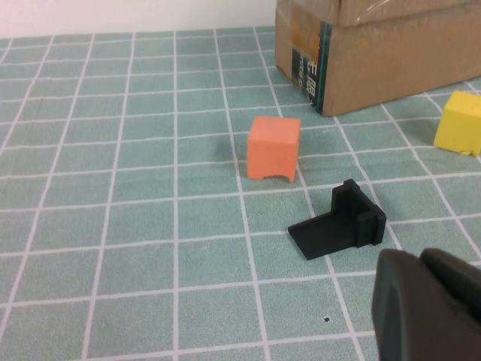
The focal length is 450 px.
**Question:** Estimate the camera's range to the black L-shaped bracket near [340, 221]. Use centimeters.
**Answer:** roughly 30.9cm

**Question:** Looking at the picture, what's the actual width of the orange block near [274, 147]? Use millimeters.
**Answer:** roughly 38mm

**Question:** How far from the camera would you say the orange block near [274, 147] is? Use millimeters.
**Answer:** roughly 329mm

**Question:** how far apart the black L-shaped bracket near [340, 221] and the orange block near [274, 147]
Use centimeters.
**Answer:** roughly 7.0cm

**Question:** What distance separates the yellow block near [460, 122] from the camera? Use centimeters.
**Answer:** roughly 35.5cm

